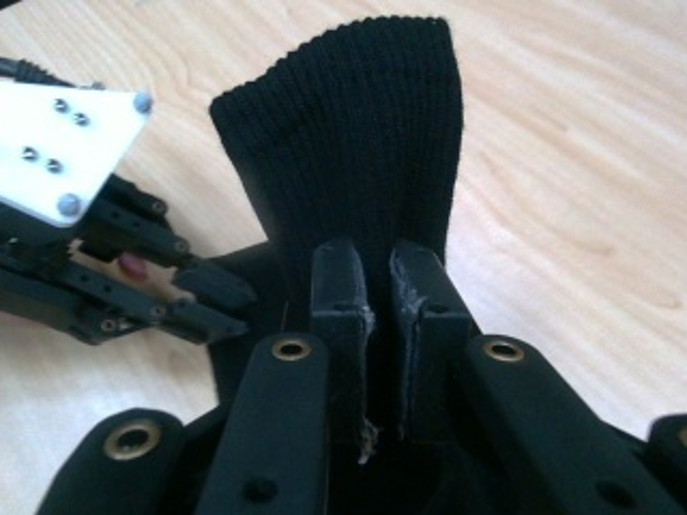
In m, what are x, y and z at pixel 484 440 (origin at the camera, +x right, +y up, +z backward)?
(0.020, -0.026, -0.066)

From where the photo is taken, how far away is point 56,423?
0.229 m

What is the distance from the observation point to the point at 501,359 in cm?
7.1

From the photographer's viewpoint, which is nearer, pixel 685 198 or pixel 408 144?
pixel 408 144

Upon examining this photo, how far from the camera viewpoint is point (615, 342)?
249 millimetres

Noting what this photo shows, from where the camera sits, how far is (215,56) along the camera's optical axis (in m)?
0.363

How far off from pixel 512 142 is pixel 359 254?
0.789 feet

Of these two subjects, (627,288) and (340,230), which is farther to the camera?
(627,288)

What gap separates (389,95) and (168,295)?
192 mm

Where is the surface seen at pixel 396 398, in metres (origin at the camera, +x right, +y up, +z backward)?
(0.010, -0.027, -0.088)

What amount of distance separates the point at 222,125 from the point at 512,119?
10.35 inches

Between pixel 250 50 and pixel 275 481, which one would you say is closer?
pixel 275 481

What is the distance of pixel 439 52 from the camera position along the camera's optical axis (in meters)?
0.119

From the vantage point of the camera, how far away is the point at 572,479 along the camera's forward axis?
49 mm

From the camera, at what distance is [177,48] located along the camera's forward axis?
0.369 m

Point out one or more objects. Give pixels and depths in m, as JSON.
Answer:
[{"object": "sock", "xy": [353, 138], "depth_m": 0.114}]

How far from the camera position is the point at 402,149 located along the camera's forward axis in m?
0.117

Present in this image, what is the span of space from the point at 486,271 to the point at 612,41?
23.4cm
